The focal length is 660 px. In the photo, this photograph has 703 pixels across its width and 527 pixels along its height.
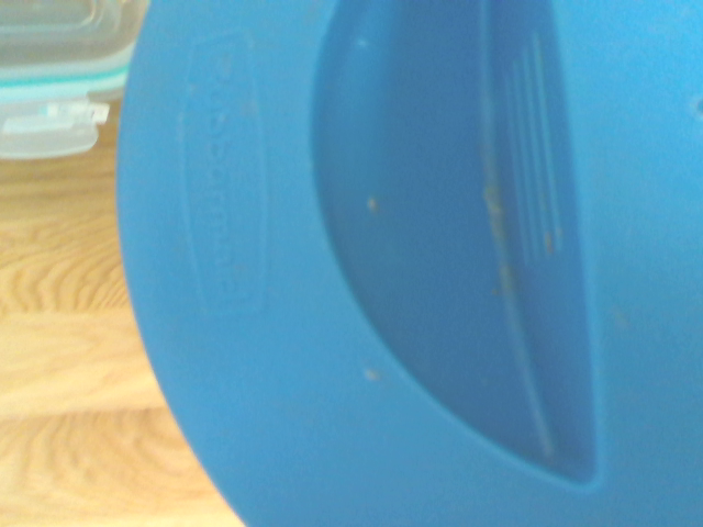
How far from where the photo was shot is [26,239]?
339 mm

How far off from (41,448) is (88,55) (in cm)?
18.1

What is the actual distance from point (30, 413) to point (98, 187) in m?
0.12

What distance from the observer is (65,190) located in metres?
0.35

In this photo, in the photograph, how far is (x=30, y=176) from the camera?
0.35 metres

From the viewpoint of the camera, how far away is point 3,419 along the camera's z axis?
1.032 feet

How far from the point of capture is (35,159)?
350mm

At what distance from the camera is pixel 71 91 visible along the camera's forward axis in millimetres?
296

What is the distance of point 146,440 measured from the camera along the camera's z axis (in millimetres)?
317

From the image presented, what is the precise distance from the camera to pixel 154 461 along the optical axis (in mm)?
314

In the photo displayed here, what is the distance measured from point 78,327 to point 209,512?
10.9cm

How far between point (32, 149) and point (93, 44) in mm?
55

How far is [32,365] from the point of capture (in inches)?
12.69

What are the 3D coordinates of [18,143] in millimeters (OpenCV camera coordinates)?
(-148, -51, 298)

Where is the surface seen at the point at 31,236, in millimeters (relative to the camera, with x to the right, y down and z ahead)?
(-162, -11, 340)

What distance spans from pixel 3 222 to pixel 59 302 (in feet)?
0.17

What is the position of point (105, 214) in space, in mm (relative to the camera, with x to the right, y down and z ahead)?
(-127, -22, 346)
